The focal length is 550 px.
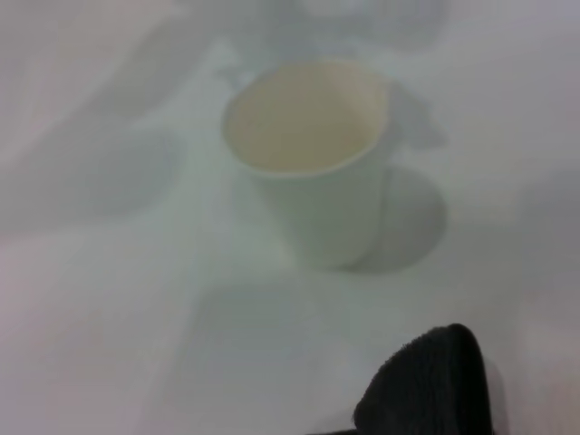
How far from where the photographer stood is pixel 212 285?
0.955 feet

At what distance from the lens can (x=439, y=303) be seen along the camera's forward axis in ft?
0.852

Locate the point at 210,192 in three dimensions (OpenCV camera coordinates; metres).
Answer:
(-0.052, -0.016, 0.332)

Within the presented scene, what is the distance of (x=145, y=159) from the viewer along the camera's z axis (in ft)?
1.186

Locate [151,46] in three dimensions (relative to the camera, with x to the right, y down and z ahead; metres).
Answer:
(-0.114, -0.137, 0.438)

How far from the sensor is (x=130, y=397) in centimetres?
26.1

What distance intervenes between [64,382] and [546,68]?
321 mm

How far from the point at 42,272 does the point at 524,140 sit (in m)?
0.282

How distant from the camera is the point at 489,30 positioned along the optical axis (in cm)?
36.5

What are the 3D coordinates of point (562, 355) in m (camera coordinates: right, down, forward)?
(0.113, 0.058, 0.235)

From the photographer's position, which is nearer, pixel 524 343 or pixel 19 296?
pixel 524 343

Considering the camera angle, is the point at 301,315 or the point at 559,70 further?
the point at 559,70

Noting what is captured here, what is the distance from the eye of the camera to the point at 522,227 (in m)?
0.275

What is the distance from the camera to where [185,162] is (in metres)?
0.352

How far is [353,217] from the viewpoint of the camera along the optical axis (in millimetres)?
254

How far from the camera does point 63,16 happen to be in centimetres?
49.3

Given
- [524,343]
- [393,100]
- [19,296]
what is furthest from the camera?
[393,100]

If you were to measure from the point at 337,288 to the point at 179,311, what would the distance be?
0.271ft

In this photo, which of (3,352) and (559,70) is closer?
(3,352)

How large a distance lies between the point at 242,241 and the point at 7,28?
356 mm

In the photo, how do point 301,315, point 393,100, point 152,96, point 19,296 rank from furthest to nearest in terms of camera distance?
point 152,96
point 393,100
point 19,296
point 301,315

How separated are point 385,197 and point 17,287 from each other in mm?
214

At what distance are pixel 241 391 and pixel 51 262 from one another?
146 mm
